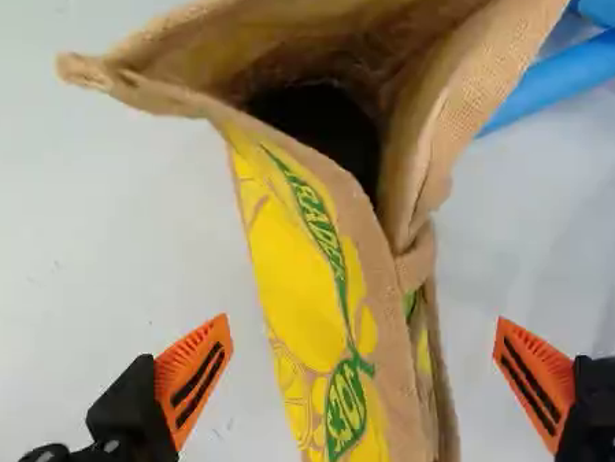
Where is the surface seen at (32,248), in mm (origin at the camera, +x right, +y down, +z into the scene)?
(-318, 23, 435)

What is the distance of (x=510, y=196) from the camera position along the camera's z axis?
17.03 inches

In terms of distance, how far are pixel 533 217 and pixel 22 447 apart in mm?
750

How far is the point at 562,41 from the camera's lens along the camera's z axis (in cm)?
41.7

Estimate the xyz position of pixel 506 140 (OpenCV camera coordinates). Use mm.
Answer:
(277, -128, 429)

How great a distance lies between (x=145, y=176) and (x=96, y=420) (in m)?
0.361

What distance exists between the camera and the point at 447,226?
1.427ft

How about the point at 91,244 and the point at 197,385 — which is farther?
the point at 91,244

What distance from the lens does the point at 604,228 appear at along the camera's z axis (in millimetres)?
432

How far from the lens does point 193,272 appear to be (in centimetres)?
43.4

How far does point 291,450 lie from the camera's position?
443 mm

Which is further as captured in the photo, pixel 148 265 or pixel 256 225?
pixel 148 265

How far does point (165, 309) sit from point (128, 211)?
0.125 metres

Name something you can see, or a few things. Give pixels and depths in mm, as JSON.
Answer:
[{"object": "bag", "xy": [325, 313], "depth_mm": 267}]

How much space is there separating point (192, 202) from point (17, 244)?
0.669 feet

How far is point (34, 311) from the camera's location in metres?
0.438

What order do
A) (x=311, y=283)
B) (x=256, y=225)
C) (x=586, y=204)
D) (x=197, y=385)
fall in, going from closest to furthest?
(x=197, y=385)
(x=311, y=283)
(x=256, y=225)
(x=586, y=204)

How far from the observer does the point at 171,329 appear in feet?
1.436
